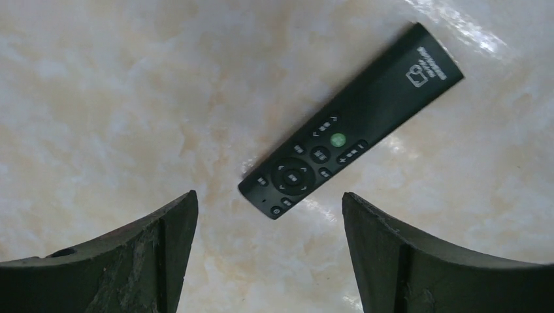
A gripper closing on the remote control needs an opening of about 1.5 in.
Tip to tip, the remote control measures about 5.9 in.
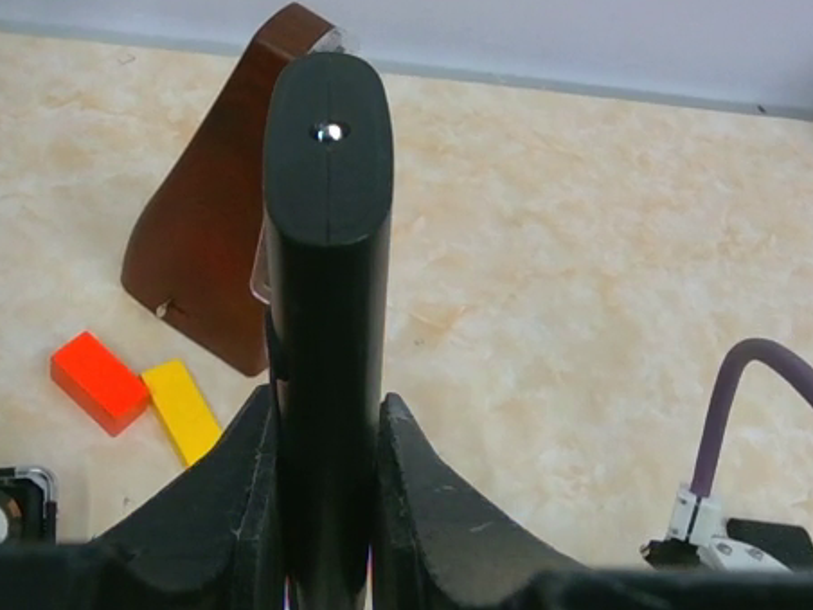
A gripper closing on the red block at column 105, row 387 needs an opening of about 1.3 in.
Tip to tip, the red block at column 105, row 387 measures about 2.1 in.
